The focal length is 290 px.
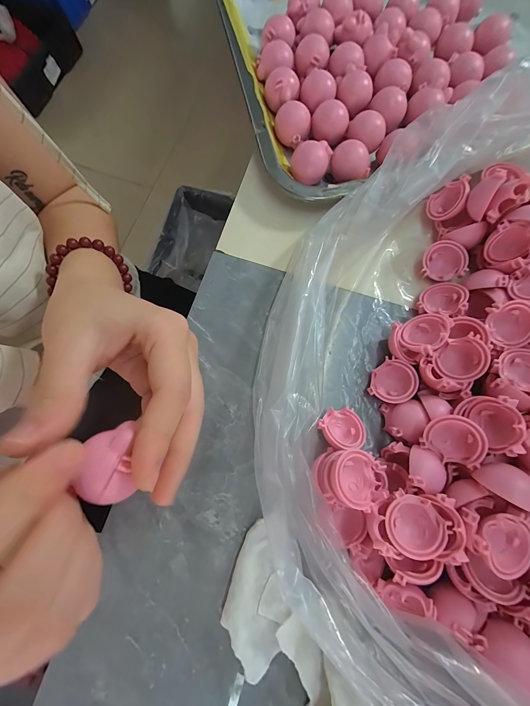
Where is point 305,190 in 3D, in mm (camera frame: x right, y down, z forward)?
(31, -122, 218)

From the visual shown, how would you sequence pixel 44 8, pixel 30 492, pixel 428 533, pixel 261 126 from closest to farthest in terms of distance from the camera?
pixel 30 492 → pixel 428 533 → pixel 261 126 → pixel 44 8

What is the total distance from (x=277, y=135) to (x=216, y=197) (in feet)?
2.652

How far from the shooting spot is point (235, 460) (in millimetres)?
196

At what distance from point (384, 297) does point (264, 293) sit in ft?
0.308

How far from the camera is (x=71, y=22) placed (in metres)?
1.174

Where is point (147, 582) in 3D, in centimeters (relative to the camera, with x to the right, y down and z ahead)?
(-7.3, 14.2, 17.9)

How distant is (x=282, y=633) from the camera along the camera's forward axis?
6.29 inches

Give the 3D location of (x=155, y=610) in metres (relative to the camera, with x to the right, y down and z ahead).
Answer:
(-0.067, 0.157, 0.176)

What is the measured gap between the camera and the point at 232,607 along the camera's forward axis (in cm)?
16.7

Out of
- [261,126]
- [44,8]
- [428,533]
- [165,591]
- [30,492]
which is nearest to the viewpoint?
[30,492]

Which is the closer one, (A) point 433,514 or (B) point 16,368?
(A) point 433,514

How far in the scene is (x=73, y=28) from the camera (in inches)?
46.52

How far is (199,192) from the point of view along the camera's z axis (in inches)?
37.94

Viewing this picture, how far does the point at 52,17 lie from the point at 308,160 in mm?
1755

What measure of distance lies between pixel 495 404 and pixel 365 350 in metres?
0.082

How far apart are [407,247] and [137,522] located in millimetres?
279

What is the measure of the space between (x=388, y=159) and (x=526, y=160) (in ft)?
0.331

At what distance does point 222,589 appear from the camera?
178 mm

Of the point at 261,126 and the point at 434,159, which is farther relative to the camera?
the point at 261,126

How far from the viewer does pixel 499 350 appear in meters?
0.186

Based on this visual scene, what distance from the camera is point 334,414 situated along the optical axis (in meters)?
0.197

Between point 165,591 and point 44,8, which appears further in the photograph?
point 44,8
